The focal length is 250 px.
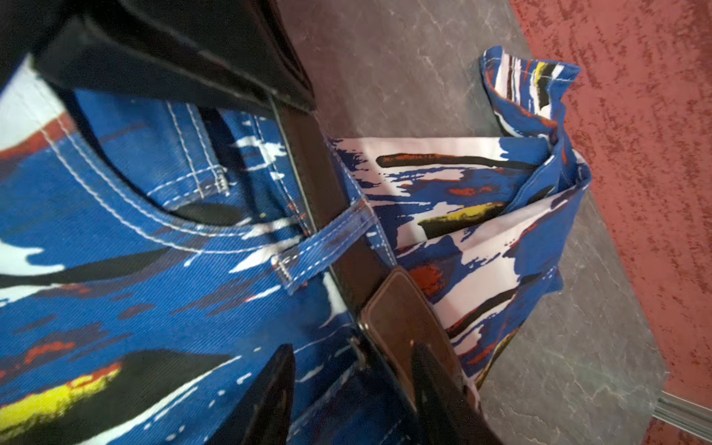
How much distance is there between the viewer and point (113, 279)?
91mm

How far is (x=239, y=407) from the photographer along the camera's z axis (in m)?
0.066

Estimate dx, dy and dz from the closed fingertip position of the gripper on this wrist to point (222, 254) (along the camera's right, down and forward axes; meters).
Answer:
(-0.053, -0.037, 0.007)

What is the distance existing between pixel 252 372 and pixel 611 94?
0.444 metres

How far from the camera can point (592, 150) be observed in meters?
0.337

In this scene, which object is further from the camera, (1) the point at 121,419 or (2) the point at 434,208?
(2) the point at 434,208

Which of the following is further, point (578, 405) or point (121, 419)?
point (578, 405)

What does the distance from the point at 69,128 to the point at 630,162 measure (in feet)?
1.653

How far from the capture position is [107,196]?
0.292 ft

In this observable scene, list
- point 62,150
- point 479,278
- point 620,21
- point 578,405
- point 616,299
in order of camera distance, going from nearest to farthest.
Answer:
point 62,150 → point 479,278 → point 620,21 → point 578,405 → point 616,299

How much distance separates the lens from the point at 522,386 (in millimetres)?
290

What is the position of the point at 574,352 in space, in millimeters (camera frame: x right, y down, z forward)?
(295, 164, 329)

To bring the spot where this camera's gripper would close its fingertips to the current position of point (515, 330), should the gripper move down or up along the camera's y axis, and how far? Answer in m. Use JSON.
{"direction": "down", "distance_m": 0.054}

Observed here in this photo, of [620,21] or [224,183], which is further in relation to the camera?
[620,21]

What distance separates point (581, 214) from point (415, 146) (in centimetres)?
28.5

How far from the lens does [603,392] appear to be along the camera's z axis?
1.142 feet

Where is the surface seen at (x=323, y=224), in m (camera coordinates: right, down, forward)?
(-0.012, 0.002, 0.102)

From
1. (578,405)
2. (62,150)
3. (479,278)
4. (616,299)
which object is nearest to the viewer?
(62,150)

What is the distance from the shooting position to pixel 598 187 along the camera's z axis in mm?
354

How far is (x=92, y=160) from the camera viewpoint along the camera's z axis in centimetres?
8.7

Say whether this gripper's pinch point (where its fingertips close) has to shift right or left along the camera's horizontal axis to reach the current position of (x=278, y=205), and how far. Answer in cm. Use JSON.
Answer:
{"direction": "left", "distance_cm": 3.4}

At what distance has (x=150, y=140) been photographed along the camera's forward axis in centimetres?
9.5

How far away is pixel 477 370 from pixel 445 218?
5.08 inches

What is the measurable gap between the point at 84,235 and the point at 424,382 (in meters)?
0.127

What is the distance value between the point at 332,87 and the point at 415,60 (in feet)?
0.328

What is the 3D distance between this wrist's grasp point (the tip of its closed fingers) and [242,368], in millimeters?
49

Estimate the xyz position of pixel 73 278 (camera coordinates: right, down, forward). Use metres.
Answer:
(-0.097, 0.019, 0.087)
